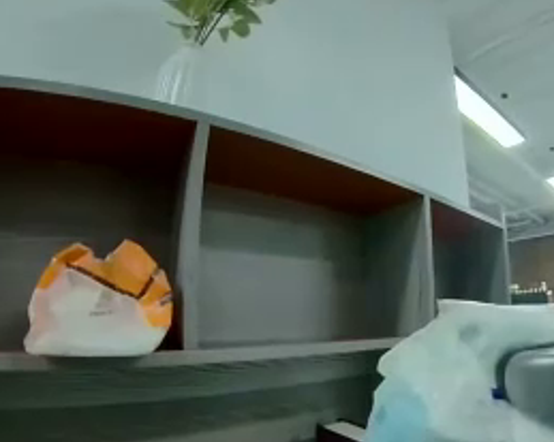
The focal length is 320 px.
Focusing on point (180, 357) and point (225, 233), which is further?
point (225, 233)

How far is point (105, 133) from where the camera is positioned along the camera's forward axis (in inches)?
12.70

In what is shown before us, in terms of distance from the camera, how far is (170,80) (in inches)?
14.33

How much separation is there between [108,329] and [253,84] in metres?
0.411

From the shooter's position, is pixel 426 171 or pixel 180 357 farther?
pixel 426 171

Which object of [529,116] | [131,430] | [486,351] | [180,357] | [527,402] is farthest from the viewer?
[529,116]

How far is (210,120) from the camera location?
1.047ft

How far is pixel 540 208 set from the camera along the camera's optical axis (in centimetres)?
360.8

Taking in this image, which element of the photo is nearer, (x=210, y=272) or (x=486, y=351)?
(x=486, y=351)

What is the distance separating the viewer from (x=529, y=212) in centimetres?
366.3

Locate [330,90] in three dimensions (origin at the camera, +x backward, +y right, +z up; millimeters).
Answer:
(-583, 86, 235)

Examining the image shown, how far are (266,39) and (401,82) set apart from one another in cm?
32.5

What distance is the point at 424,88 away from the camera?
74.2cm

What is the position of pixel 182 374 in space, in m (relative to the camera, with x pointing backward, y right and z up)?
(-0.347, -0.115, -0.168)

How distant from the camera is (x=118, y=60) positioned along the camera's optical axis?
1.414 ft

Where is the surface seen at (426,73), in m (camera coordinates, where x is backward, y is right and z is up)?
(-0.763, 0.351, 0.392)

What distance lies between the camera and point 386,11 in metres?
0.745

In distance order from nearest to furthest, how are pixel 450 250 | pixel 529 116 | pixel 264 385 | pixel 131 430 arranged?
pixel 131 430 → pixel 264 385 → pixel 450 250 → pixel 529 116

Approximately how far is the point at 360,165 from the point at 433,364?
31.5 cm

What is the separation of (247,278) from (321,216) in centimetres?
15.5

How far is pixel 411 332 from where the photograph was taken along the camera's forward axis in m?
0.401

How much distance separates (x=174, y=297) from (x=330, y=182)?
0.241 meters

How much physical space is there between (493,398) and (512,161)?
3759 millimetres
